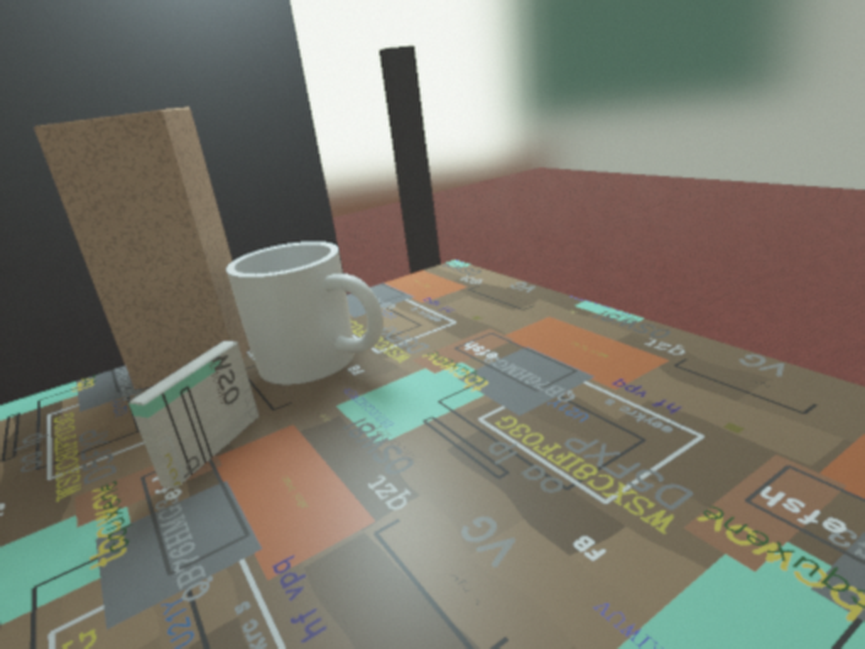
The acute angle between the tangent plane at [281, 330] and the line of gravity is 1 degree.
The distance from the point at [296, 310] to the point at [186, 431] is 9.9 centimeters.
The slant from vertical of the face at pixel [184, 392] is 0 degrees.
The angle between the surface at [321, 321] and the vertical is 1 degree.
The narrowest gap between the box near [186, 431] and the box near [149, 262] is 6.4 centimeters.
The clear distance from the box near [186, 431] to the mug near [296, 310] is 3.6 centimeters.
